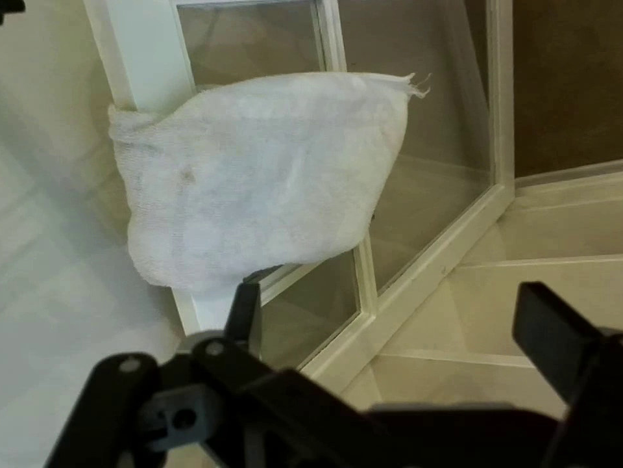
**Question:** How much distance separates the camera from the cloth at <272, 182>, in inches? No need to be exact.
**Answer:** 15 in

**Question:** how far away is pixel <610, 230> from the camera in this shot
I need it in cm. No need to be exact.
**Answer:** 99 cm

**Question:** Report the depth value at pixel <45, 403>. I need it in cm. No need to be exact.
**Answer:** 39 cm

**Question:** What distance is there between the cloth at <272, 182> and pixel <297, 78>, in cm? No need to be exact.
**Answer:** 8 cm

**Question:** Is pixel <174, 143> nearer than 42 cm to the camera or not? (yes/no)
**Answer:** yes

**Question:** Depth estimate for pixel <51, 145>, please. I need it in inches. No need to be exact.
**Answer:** 16 in

